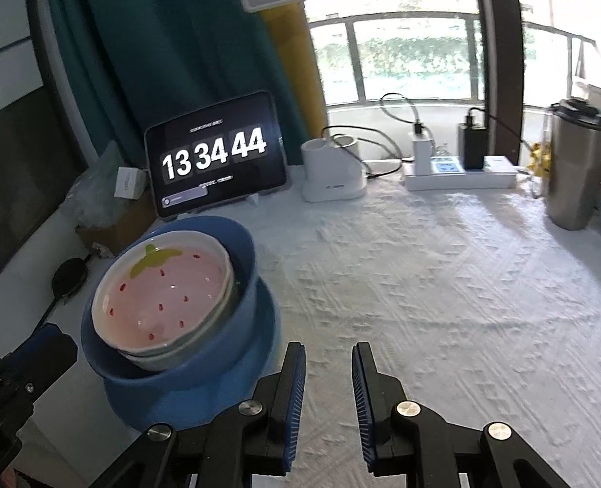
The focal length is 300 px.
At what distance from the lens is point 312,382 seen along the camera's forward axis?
0.762 feet

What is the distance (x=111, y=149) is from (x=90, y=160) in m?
0.13

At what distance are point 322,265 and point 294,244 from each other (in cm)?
5.9

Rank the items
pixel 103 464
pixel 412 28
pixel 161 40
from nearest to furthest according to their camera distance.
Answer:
1. pixel 103 464
2. pixel 161 40
3. pixel 412 28

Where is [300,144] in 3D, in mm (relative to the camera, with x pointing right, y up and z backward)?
(-3, 176, -516)

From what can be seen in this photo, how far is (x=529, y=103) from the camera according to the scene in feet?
4.82

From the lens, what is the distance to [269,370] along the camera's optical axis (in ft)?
0.69

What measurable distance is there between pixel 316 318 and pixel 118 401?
0.21 m

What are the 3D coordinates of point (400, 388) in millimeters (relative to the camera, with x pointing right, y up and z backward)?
(31, -46, -84)

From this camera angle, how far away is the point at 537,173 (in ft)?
1.00

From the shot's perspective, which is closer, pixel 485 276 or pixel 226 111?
pixel 485 276

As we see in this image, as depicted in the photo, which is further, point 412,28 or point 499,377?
point 412,28

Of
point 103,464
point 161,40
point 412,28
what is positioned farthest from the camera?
point 412,28

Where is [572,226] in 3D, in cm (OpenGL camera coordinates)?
(35.4, 3.4, -27.6)

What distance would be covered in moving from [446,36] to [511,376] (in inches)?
78.56

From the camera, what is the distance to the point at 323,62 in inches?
67.35

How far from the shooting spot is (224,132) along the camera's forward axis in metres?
0.48

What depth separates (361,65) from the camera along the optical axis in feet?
5.49

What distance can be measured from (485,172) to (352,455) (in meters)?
0.42

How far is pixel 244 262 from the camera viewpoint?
8.69 inches

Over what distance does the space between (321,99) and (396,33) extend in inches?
61.52

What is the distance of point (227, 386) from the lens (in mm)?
217

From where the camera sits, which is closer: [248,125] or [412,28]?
[248,125]
